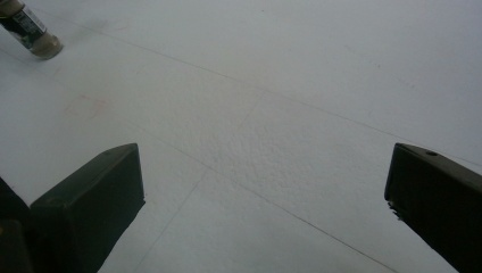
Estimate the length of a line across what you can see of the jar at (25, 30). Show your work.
True size ≈ 3.6 cm
Opposite edges: (17, 39), (37, 18)
Apparent size = √((37 − 17)² + (39 − 18)²) = 29 px
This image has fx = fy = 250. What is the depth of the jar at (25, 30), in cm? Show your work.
Depth = focal length × true size ÷ apparent size = 250 × 3.6 ÷ 29 = 31.0 cm
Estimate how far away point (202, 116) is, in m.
0.23
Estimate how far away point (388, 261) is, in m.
0.15
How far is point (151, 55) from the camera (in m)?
0.30
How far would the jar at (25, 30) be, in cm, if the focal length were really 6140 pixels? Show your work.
Depth = focal length × true size ÷ apparent size = 6140 × 3.6 ÷ 29 = 762.2 cm
